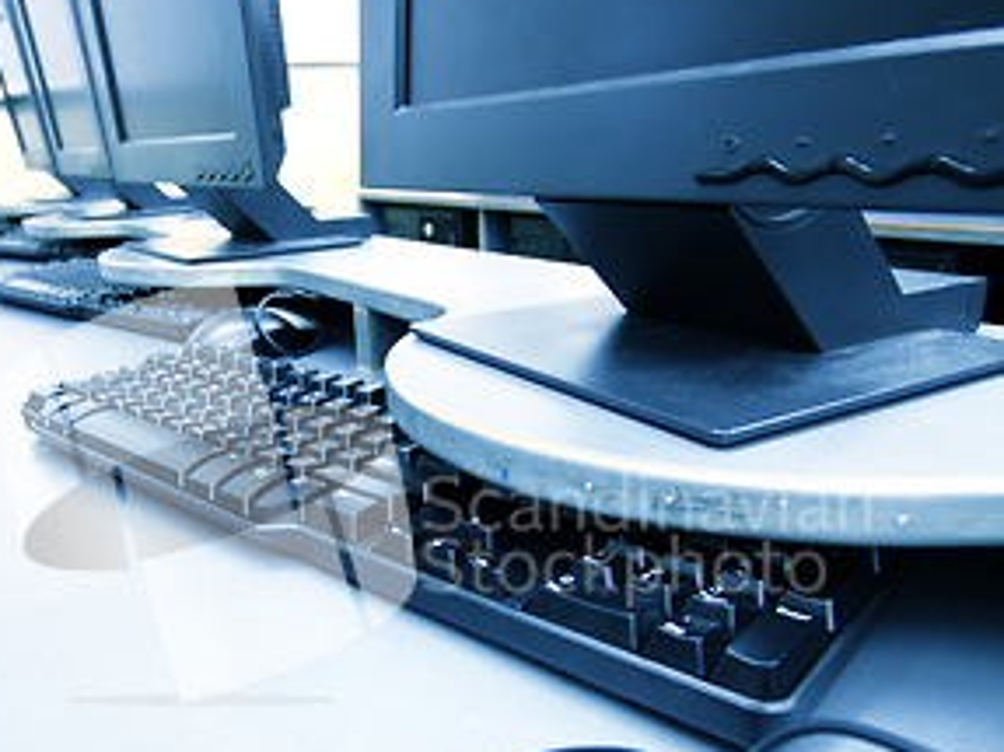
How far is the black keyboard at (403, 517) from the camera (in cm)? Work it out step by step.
Edge pixels: (34, 390), (843, 660)
True span ≈ 32.9 cm
Apparent span = √((843 - 34)² + (660 - 390)²) = 853 px
Focal length ≈ 850 px
Distance = focal length · true span / apparent span = 850 · 32.9 / 853 = 32.8 cm
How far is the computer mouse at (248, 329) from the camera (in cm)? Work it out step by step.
Edge pixels: (196, 327), (319, 345)
True span ≈ 10.2 cm
Apparent span = √((319 - 196)² + (345 - 327)²) = 124 px
Distance = focal length · true span / apparent span = 850 · 10.2 / 124 = 69.9 cm
